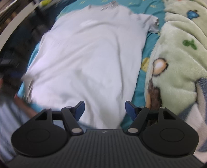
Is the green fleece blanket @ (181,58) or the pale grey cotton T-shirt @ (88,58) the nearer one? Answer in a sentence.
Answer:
Measured from the camera, the closer of the green fleece blanket @ (181,58) and the pale grey cotton T-shirt @ (88,58) is the green fleece blanket.
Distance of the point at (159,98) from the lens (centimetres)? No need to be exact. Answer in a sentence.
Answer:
The camera is separated from the point at (159,98) by 17 cm.
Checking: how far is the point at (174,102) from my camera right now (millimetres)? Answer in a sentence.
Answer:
The point at (174,102) appears at a camera distance of 139 mm.
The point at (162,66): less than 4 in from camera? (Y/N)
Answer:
N
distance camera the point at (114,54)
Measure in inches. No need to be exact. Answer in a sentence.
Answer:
The point at (114,54) lies at roughly 13 in from the camera.
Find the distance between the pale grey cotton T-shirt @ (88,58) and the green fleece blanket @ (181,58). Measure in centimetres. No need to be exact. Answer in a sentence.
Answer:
The actual distance between the pale grey cotton T-shirt @ (88,58) and the green fleece blanket @ (181,58) is close to 28 cm.
